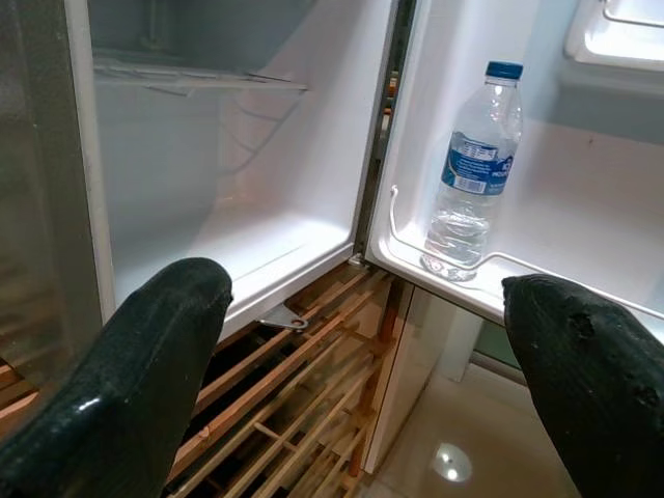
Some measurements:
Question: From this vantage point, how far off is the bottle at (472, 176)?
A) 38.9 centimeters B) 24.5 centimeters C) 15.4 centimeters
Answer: A)

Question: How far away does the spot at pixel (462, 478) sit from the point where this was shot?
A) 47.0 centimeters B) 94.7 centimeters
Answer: B)

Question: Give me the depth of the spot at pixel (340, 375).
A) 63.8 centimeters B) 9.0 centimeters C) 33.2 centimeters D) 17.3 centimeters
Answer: A)

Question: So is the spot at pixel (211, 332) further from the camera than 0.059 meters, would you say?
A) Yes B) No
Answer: A)

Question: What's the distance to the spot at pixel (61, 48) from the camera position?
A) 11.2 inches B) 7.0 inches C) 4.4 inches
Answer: B)

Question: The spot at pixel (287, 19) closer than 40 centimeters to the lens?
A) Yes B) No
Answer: B)

